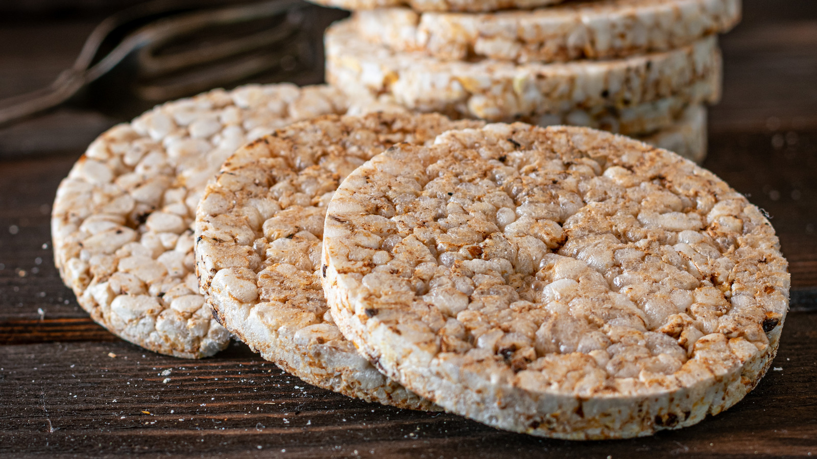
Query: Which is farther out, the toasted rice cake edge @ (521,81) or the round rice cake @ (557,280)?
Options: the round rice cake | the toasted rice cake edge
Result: the toasted rice cake edge
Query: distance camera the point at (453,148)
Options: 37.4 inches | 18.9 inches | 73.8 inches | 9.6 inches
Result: 9.6 inches
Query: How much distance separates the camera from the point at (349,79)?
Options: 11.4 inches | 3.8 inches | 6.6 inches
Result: 11.4 inches
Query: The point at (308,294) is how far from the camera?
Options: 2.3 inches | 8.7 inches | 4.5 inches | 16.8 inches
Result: 8.7 inches
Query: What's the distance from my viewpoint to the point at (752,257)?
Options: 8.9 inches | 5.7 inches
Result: 8.9 inches
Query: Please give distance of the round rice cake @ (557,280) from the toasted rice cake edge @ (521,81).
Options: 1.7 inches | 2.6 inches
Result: 2.6 inches
